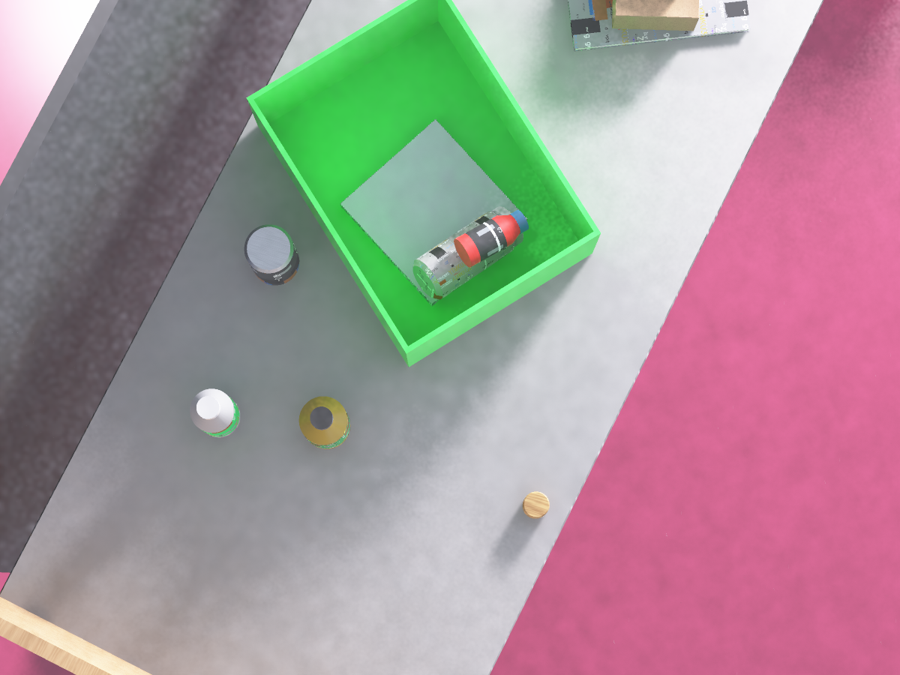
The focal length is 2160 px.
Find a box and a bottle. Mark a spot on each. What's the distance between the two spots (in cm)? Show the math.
Box: at (423, 199), depth ~ 298.2 cm
Bottle: at (214, 412), depth ~ 282.4 cm
Offset in the image plane ~ 39.6 cm
Depth offset = 298.2 - 282.4 = 15.8 cm
Distance = sqrt(offset in the image plane**2 + depth offset**2) = sqrt(39.6**2 + 15.8**2) = 42.6 cm
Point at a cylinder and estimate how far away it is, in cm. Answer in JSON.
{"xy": [535, 505], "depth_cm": 292.2}
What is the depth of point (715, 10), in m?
3.023
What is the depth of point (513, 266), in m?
2.992
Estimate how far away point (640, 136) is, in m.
3.017
